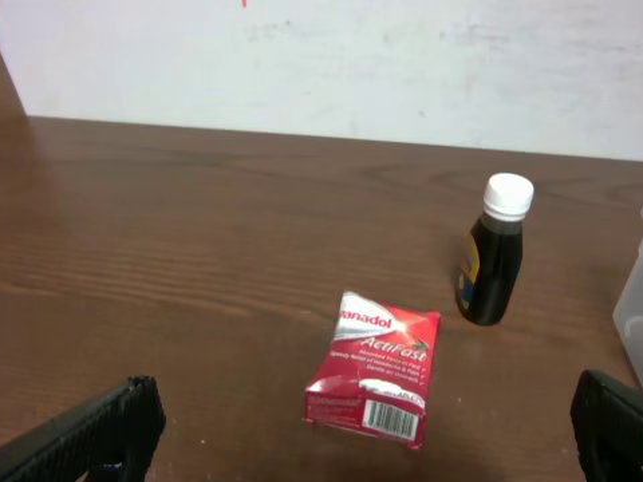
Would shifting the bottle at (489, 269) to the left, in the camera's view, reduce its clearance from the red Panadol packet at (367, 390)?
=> Yes.
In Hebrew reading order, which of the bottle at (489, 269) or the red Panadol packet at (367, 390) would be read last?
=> The red Panadol packet.
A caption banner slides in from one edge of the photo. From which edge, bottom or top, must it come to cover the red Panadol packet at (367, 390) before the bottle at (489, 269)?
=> Bottom.
